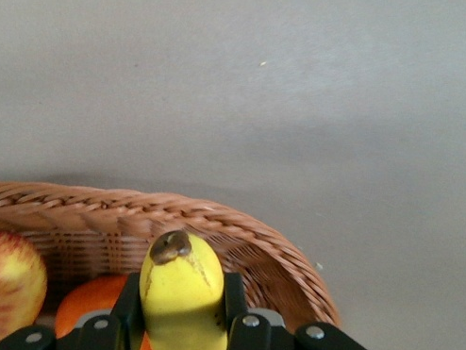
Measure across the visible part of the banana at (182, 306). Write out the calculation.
True size ≈ 2.9 cm
Endpoints: (143, 309), (223, 304)
Size in the image = sqrt((223 - 143)^2 + (309 - 304)^2) = 80 px
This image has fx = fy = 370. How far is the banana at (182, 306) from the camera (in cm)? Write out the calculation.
Distance = focal length * true size / size in the image = 370 * 2.9 / 80 = 13.4 cm
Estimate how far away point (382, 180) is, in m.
0.320
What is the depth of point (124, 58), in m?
0.270
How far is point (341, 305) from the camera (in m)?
0.324
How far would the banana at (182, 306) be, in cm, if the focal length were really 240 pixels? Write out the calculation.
Distance = focal length * true size / size in the image = 240 * 2.9 / 80 = 8.7 cm
